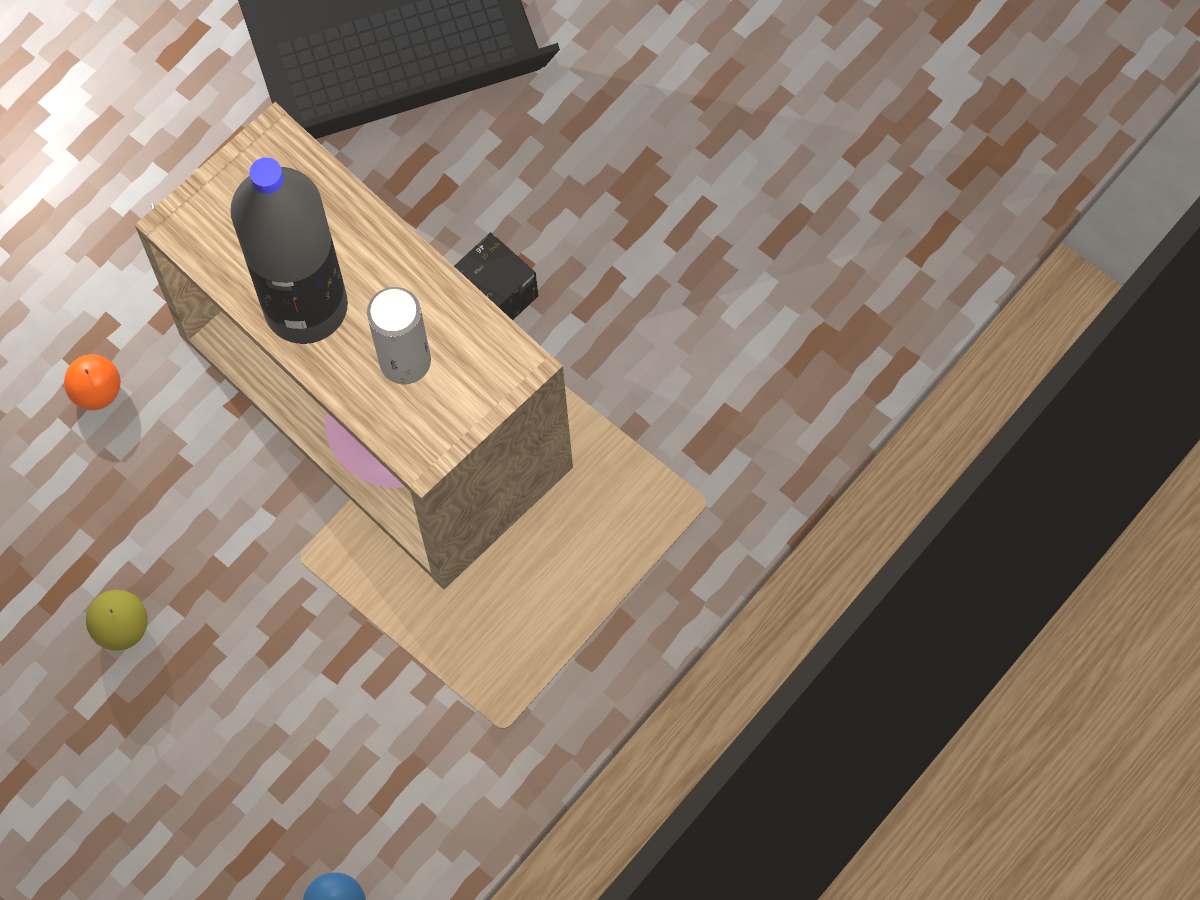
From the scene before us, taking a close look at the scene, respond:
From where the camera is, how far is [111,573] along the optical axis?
128.01 inches

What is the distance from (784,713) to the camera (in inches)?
107.63

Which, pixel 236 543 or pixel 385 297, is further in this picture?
pixel 236 543

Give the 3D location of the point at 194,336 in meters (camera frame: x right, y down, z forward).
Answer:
(-0.460, -0.129, 3.327)

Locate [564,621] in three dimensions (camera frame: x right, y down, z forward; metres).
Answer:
(-0.039, 0.188, 3.216)

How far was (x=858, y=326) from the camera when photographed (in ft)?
10.93

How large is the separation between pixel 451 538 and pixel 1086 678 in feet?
4.37

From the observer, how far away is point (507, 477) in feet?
10.24

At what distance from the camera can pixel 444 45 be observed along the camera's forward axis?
345.9 cm

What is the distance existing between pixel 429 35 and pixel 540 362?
62.8 centimetres

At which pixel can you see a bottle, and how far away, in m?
[289, 252], 2.808 m

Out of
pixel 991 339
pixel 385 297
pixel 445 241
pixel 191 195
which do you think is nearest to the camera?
pixel 385 297

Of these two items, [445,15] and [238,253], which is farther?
[445,15]

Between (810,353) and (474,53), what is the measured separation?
1.779 feet

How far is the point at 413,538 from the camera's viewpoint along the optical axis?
3.23m

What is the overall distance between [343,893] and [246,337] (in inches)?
26.08

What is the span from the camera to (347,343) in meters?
3.01

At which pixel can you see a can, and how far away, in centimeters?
(399, 335), 287.3 centimeters

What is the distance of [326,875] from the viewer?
10.079 ft
